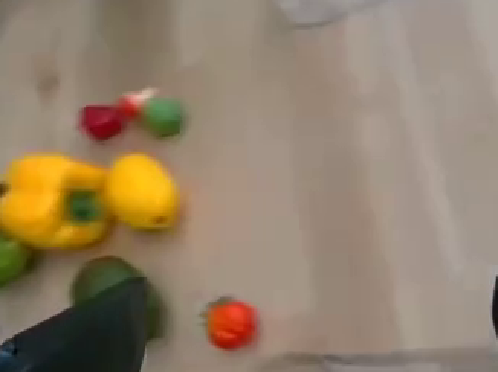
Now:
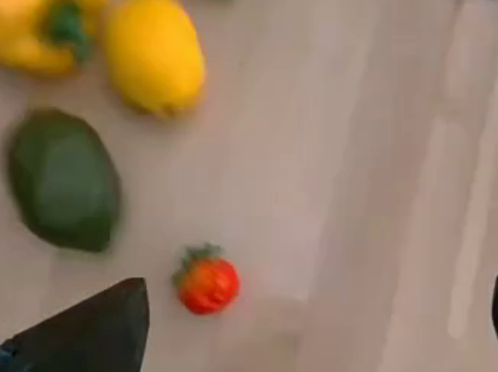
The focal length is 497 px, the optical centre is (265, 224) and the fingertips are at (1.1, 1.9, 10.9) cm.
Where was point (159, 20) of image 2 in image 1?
[128, 170]
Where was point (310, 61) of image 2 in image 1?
[249, 135]
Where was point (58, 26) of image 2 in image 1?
[78, 208]
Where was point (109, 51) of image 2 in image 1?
[111, 205]
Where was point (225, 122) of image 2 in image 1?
[207, 209]
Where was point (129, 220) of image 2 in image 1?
[171, 308]
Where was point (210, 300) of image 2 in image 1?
[233, 335]
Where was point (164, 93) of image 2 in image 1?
[151, 212]
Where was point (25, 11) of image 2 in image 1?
[53, 210]
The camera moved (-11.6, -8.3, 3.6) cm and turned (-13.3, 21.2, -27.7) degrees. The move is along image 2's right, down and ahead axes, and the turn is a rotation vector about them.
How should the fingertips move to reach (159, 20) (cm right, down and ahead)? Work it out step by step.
In image 1: (128, 170)
Lens distortion: small
Corrected for the turn = (128, 170) rotated by (13.3, -21.2, 27.7) degrees = (-29, -98)
Shift in x = -29 − 159 = -188 px
Pixels from centre = -29 − 265 = -294 px
Depth = (focal length × move right − pixels from centre × move ahead) ÷ shift = (497 × (-11.6) − (-294) × 3.6) ÷ (-188) = (-5765.2 − (-1058.4)) ÷ (-188) = -4706.8 ÷ (-188) = 25.0 cm
Right of the camera = (x − centre x) × depth ÷ focal length = (159 − 265) × 25.0 ÷ 497 = -5.3 cm
Down from the camera = (y − centre y) × depth ÷ focal length = (20 − 224) × 25.0 ÷ 497 = -10.3 cm
Offset = (right, down, depth) − fingertips = (-5.3, -10.3, 25.0) − (1.1, 1.9, 10.9) = (-6.4, -12.2, 14.1) cm
Would closing now pinch that exact spot? no
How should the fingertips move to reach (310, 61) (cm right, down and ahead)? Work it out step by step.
In image 1: (249, 135)
Lens distortion: small
Corrected for the turn = (249, 135) rotated by (13.3, -21.2, 27.7) degrees = (135, -44)
Shift in x = 135 − 310 = -175 px
Pixels from centre = 135 − 265 = -130 px
Depth = (focal length × move right − pixels from centre × move ahead) ÷ shift = (497 × (-11.6) − (-130) × 3.6) ÷ (-175) = (-5765.2 − (-468)) ÷ (-175) = -5297.2 ÷ (-175) = 30.3 cm
Right of the camera = (x − centre x) × depth ÷ focal length = (310 − 265) × 30.3 ÷ 497 = 2.7 cm
Down from the camera = (y − centre y) × depth ÷ focal length = (61 − 224) × 30.3 ÷ 497 = -9.9 cm
Offset = (right, down, depth) − fingertips = (2.7, -9.9, 30.3) − (1.1, 1.9, 10.9) = (1.6, -11.8, 19.4) cm
Would closing now pinch that exact spot? no
